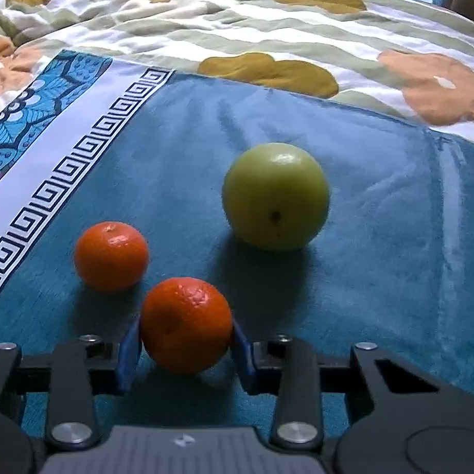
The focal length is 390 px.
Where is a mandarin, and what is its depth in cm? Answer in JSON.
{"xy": [185, 320], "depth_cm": 12.3}
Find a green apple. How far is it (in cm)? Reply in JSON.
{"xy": [275, 196], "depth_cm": 17.1}
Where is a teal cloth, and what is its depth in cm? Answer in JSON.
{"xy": [409, 248], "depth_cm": 19.1}
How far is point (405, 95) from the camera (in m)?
0.571
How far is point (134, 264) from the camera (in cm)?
17.9
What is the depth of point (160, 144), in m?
0.259
